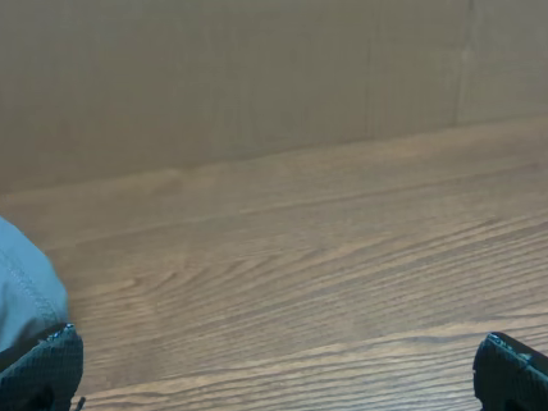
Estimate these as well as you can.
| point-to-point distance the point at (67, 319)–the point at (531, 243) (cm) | 42.2 |
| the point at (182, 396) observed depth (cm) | 28.1 |
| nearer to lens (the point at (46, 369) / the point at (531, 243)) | point at (46, 369) |
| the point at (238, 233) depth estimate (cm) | 44.6 |
